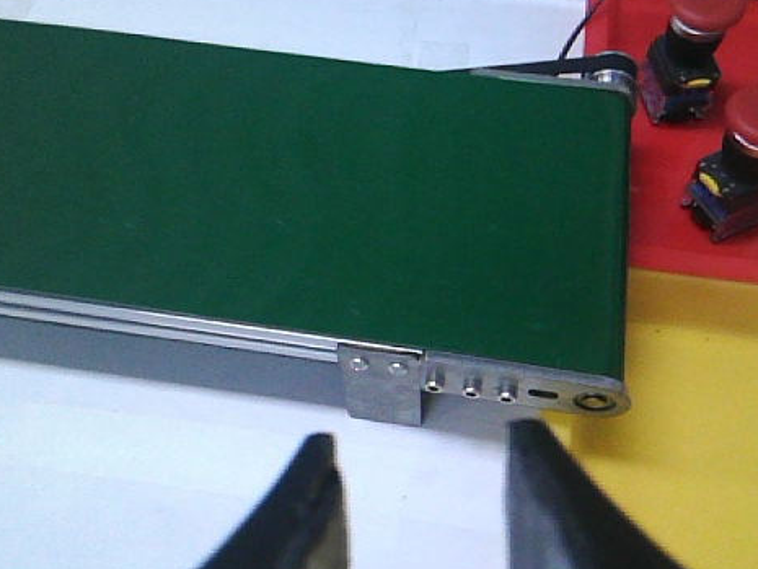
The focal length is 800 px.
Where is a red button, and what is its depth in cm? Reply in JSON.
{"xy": [706, 2], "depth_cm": 40.7}
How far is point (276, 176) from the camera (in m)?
0.36
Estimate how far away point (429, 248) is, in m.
0.34
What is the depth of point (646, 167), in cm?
44.9
